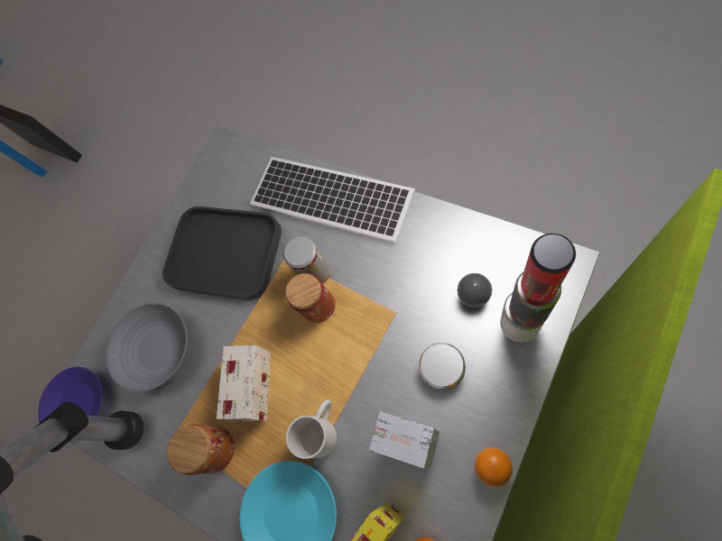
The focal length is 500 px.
Checking point (162, 384) against the plate seen at (288, 505), the one with less depth is the plate seen at (288, 505).
The range from the camera to point (601, 126) is 2.03 m.
How much farther the bowl seen at (146, 347) is than the can seen at (547, 266) from the camera: 0.48 m.
Along the camera's viewing axis, point (181, 324) is 1.05 m out.
